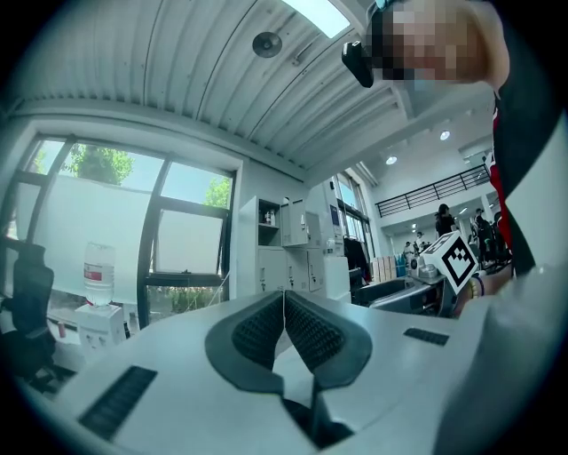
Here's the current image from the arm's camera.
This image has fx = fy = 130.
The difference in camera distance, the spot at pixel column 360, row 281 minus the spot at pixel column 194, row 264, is 0.98 metres.
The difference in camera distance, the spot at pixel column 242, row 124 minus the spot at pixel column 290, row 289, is 0.38 metres.
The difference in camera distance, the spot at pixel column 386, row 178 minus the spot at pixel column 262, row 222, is 4.49 metres.
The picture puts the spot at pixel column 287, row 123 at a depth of 1.64 metres.
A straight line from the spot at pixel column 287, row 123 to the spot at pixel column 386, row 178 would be 6.90 metres long.
